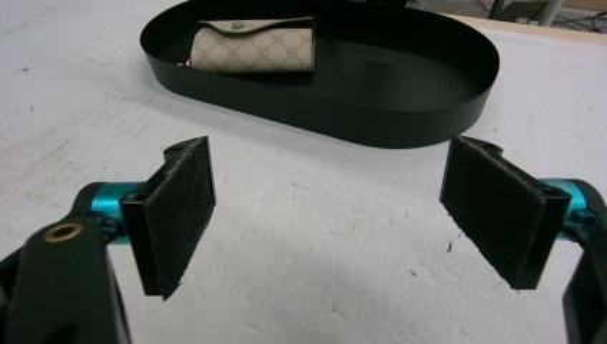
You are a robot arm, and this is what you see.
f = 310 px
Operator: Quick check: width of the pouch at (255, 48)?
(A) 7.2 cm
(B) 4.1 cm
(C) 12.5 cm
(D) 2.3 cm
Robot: B
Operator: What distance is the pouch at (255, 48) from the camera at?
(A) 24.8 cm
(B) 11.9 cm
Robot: A
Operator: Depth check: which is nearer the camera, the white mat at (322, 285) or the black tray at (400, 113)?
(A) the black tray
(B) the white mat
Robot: B
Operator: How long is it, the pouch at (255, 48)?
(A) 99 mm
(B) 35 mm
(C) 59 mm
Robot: A
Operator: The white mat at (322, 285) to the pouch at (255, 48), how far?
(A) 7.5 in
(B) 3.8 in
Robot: A
